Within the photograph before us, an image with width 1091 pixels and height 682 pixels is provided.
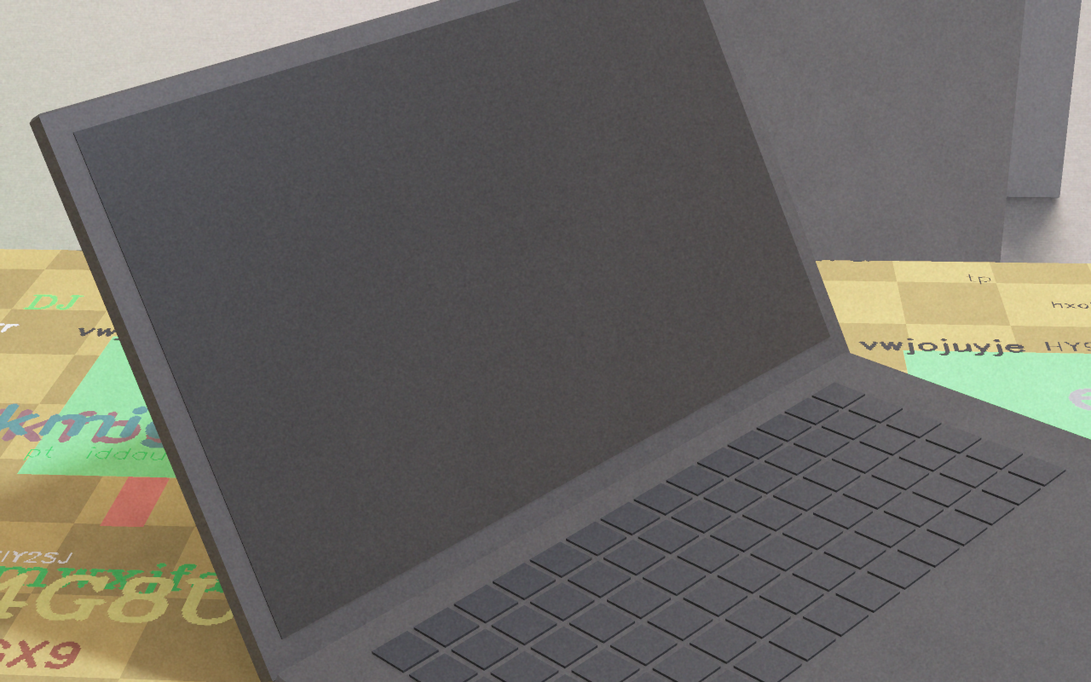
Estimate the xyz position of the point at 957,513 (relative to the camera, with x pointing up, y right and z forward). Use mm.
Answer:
(-65, 156, 671)

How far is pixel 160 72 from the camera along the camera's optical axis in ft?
13.523

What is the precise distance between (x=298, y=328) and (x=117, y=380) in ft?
0.736

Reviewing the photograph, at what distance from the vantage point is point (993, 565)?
0.639 metres

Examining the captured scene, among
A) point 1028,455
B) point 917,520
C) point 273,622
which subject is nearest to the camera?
point 273,622

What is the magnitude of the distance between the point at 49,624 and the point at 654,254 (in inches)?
10.96

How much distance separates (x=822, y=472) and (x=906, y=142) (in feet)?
4.688

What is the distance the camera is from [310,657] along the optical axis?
1.965 feet

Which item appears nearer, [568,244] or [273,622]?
[273,622]

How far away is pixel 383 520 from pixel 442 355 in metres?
0.068

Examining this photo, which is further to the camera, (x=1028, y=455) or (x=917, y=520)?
(x=1028, y=455)

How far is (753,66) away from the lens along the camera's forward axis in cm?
204.1

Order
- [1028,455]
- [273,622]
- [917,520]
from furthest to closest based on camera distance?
[1028,455], [917,520], [273,622]

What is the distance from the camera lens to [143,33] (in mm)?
4417

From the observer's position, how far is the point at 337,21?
4.471 metres

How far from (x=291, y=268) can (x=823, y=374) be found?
0.264 metres

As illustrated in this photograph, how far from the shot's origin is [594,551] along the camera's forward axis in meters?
0.651

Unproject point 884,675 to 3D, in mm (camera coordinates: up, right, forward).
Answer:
(-110, 111, 583)

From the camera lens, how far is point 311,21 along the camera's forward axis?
4.477 m

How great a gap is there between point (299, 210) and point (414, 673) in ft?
0.547

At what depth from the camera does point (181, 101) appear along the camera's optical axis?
1.989 ft

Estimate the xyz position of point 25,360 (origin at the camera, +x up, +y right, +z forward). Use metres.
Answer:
(-0.009, -0.244, 0.835)
